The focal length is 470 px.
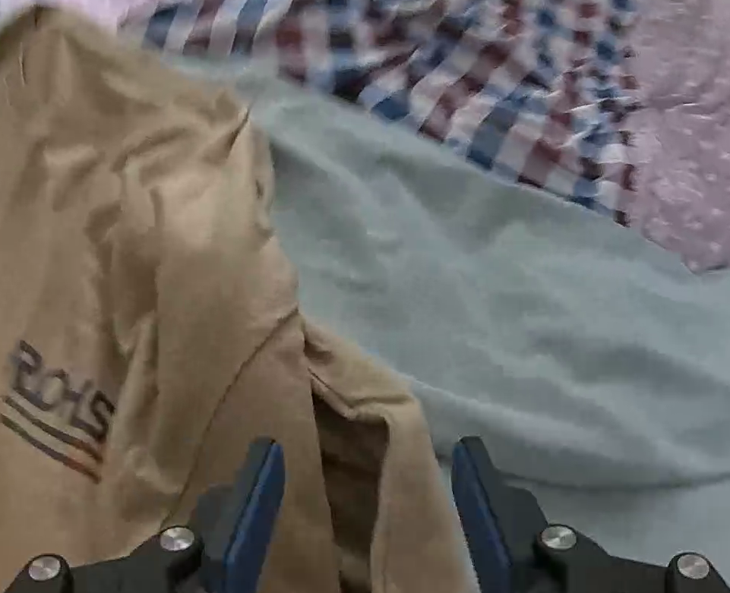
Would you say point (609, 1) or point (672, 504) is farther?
point (609, 1)

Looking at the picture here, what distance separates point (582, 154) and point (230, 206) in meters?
0.309

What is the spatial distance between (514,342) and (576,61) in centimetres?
37.8

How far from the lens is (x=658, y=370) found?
9.29 inches

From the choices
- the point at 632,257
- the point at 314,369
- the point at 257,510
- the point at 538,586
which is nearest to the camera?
the point at 538,586

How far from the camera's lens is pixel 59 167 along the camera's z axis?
9.21 inches

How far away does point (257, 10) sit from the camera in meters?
0.371

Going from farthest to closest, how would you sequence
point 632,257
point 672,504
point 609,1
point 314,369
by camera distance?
point 609,1, point 632,257, point 672,504, point 314,369

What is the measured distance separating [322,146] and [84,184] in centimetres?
15.7

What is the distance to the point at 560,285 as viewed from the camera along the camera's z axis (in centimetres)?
28.2

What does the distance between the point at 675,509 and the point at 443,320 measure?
0.172 metres

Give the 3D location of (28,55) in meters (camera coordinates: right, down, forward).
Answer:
(-0.246, -0.183, 0.244)

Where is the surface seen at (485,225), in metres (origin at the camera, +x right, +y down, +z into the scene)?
(0.081, -0.049, 0.309)

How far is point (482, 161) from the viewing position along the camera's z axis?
0.362 meters

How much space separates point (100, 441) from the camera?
0.162m

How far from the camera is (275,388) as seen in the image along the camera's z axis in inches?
6.28

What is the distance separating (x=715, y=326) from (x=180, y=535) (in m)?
0.350

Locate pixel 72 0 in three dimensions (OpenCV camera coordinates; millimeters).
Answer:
(-346, -360, 392)

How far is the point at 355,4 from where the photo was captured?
0.400 m

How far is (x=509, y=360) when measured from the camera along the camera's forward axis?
0.761 ft

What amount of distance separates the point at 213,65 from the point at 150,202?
0.610ft

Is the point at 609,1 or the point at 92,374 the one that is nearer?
the point at 92,374
